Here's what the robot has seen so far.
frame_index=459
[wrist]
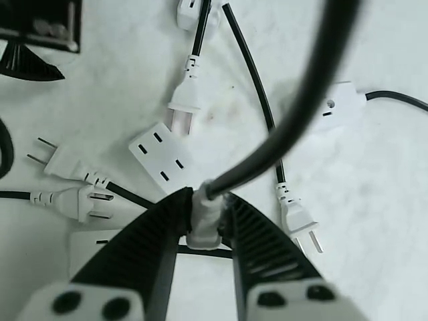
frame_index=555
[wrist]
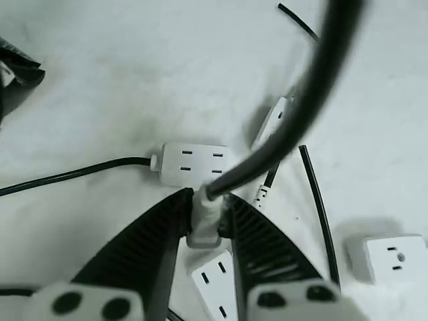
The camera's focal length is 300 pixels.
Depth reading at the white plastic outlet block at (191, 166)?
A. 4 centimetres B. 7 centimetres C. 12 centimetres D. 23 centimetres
D
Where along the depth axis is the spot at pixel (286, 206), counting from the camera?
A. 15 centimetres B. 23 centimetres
B
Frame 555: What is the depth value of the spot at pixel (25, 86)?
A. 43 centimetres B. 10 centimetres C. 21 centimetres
C
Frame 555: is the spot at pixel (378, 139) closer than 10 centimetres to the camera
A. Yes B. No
B
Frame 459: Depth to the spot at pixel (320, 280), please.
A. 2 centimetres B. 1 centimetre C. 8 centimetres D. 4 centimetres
C
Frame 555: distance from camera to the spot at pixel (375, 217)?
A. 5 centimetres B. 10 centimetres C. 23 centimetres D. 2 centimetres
C
